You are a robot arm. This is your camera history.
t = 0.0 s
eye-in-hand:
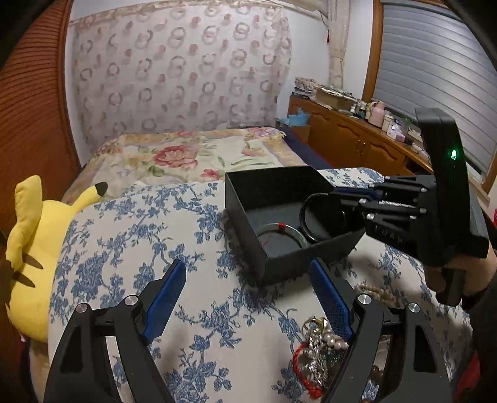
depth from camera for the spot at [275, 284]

18.6 cm.

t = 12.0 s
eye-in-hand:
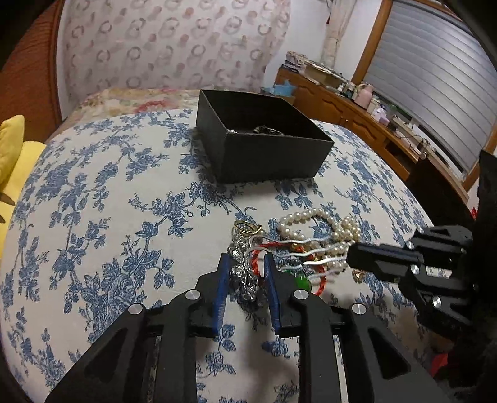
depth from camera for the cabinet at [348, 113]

123.6 cm.

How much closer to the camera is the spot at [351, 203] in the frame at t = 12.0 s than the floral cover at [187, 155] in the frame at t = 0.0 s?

76.8 cm.

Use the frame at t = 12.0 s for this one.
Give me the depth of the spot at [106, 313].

8.6 cm.

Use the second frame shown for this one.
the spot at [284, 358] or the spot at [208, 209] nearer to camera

The spot at [284, 358].

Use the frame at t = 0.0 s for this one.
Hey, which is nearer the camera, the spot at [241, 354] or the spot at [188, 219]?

The spot at [241, 354].

